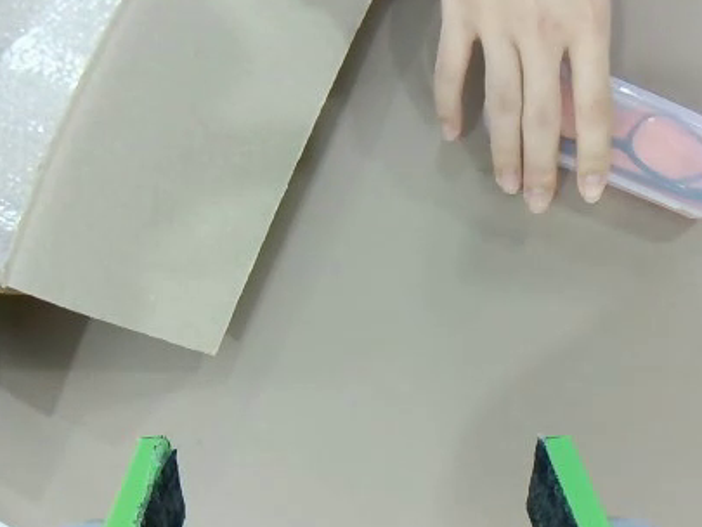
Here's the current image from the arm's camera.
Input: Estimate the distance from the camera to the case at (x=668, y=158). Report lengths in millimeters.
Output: around 338 mm
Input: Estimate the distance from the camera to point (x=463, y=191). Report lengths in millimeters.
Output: around 367 mm
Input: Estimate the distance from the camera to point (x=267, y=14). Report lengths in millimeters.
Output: around 331 mm
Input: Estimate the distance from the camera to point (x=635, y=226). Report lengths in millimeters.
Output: around 354 mm
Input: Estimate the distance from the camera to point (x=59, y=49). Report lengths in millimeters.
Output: around 404 mm
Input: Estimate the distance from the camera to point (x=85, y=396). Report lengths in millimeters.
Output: around 386 mm
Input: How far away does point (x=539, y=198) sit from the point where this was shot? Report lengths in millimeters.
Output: around 334 mm
